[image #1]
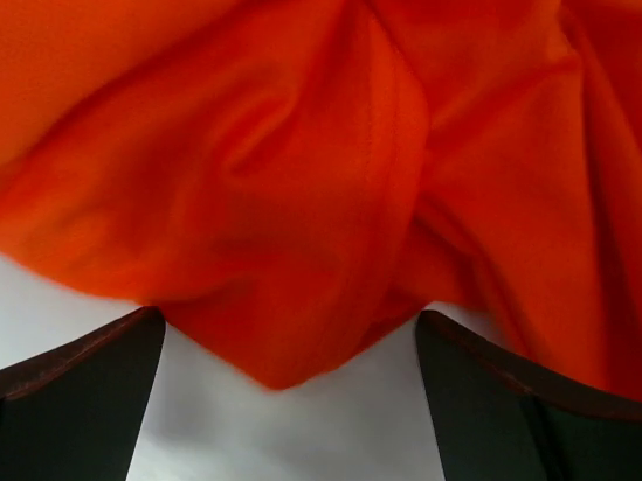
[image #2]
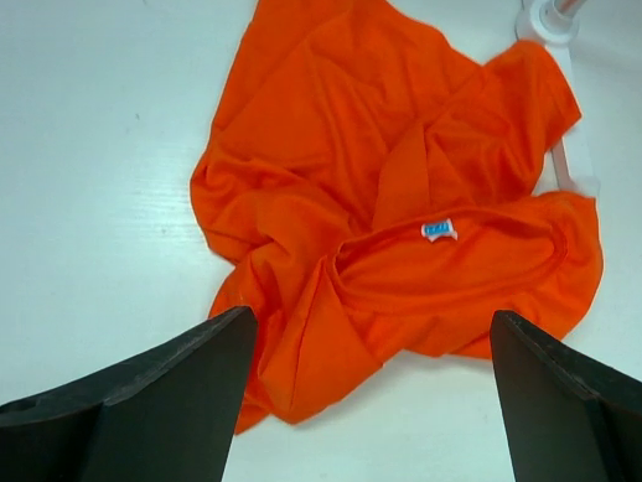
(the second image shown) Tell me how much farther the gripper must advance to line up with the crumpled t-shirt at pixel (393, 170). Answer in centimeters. 24.7 centimetres
